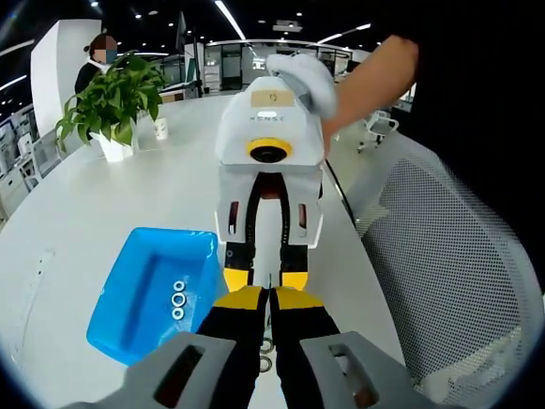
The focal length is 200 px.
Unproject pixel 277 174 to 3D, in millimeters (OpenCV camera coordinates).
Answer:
(4, -25, 163)

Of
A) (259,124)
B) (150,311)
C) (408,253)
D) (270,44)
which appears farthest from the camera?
(270,44)

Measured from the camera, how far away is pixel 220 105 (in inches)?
43.19

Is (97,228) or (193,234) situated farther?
(97,228)

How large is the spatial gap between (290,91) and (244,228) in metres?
0.11

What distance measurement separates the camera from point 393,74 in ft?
0.63

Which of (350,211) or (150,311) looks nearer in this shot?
(150,311)

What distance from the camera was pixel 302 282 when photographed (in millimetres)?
149

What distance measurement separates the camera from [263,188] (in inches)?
6.96

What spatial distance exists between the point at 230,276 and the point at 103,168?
621 millimetres

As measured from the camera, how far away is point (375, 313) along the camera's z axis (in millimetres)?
187

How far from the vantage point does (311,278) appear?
23.3 cm

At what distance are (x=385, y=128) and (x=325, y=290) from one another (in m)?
2.56

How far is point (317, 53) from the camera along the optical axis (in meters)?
4.53

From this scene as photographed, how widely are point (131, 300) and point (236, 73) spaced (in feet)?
20.63

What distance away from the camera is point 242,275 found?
151 millimetres

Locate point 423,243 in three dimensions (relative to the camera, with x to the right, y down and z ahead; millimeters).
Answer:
(202, 54, 205)

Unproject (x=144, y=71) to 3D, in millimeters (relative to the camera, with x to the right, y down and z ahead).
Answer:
(-366, -381, 385)

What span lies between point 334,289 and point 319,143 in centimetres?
17.9

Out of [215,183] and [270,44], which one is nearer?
[215,183]

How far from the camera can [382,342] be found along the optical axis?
156 mm

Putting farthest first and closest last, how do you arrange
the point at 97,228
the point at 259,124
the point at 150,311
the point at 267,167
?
the point at 97,228
the point at 150,311
the point at 267,167
the point at 259,124

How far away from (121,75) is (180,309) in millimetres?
617
